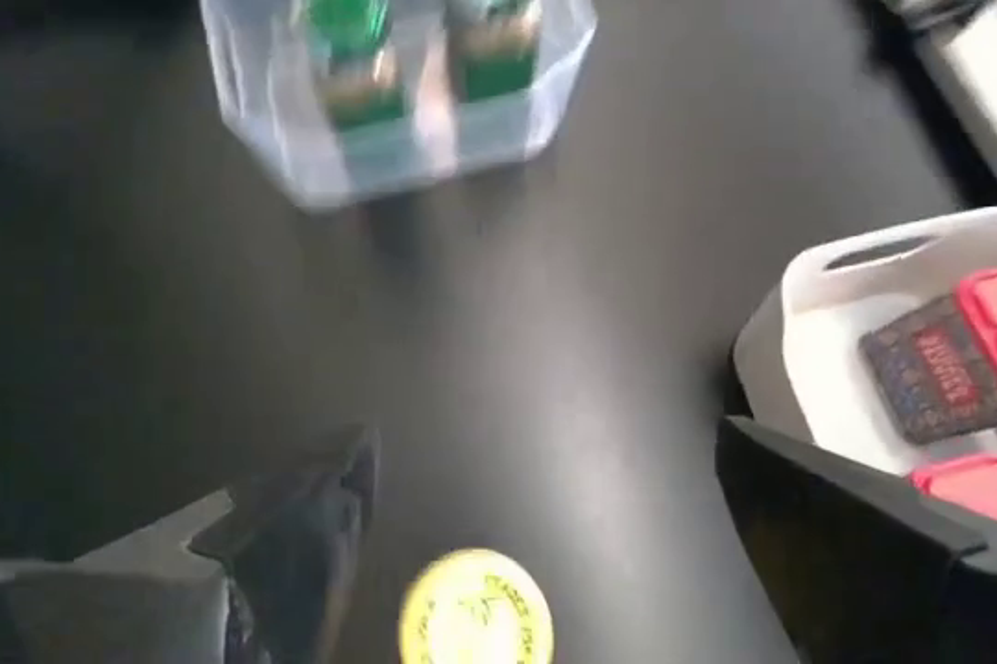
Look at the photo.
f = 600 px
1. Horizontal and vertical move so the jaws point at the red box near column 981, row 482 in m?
right by 0.184 m, down by 0.082 m
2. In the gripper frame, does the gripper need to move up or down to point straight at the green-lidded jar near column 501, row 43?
up
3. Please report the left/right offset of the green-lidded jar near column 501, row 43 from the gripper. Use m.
left by 0.007 m
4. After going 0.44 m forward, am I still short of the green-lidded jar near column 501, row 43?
nope
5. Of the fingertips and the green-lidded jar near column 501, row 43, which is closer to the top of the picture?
the green-lidded jar near column 501, row 43
